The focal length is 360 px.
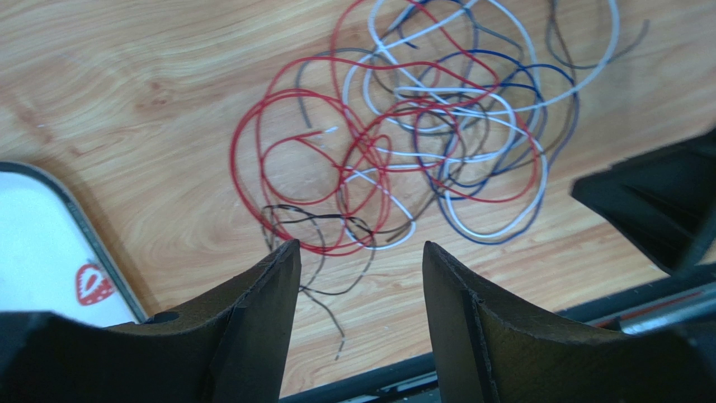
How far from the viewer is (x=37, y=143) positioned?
0.844 ft

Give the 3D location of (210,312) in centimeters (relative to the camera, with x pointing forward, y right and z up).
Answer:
(7.6, -3.2, -2.3)

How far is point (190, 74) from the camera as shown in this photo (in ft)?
0.820

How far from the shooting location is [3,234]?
0.883 feet

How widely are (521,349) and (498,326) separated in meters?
0.012

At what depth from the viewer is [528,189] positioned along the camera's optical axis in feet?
0.939

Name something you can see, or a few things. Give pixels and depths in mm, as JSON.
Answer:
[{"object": "wooden table", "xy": [126, 76], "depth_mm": 248}]

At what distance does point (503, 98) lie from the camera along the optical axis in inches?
10.45

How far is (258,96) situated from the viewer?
0.841 feet

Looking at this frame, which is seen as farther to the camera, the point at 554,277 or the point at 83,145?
the point at 554,277

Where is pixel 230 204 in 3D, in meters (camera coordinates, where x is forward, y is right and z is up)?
(0.277, -0.102, 0.000)

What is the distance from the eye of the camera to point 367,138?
0.881 ft

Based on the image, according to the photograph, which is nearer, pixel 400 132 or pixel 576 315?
pixel 400 132

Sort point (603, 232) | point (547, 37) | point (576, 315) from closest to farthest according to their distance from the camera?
1. point (547, 37)
2. point (603, 232)
3. point (576, 315)

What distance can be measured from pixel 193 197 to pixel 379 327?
0.608ft

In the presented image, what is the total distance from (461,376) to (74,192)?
304 millimetres

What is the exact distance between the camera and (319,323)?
31.0 centimetres

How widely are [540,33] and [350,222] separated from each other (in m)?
0.194
